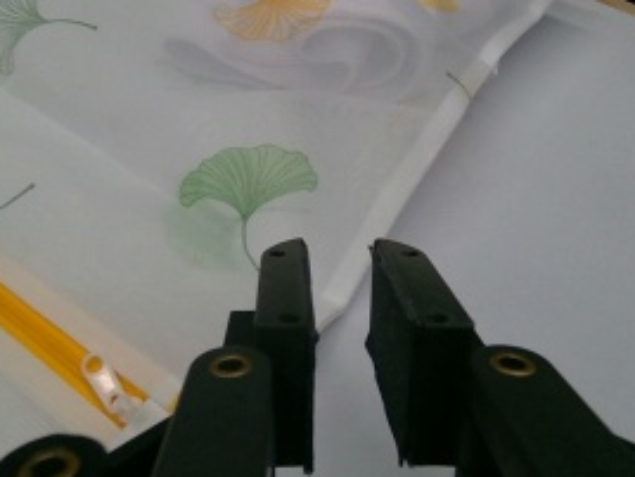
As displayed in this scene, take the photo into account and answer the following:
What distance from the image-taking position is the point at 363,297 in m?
0.196

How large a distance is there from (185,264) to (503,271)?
0.127 metres

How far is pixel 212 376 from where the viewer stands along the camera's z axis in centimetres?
7.0

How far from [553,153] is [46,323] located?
0.791 feet

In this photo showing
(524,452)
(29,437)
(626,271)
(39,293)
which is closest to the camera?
(524,452)

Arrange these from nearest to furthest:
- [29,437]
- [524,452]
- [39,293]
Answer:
[524,452] < [29,437] < [39,293]

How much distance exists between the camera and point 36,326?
169mm

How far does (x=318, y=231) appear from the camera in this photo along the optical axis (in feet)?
0.653

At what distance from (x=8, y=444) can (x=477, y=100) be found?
261 millimetres

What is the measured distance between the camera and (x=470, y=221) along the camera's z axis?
0.228m

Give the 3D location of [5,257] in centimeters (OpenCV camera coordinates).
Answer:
(-11.4, 0.7, 18.3)

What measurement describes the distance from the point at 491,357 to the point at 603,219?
19.9 cm

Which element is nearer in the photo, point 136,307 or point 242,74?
point 136,307

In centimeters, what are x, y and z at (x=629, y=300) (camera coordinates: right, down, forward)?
(12.7, 2.5, 21.4)

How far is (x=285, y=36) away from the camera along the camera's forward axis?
24.0 centimetres

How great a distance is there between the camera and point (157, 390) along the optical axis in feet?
0.514

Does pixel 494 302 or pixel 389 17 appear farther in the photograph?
pixel 389 17

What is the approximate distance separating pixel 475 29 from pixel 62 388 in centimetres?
24.0

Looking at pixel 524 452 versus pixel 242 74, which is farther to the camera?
pixel 242 74

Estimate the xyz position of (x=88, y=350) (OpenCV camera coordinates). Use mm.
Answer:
(-75, 37, 165)

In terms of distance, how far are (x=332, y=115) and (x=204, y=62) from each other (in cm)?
7.1

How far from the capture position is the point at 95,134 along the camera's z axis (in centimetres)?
22.3

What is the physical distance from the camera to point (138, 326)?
17.2 cm
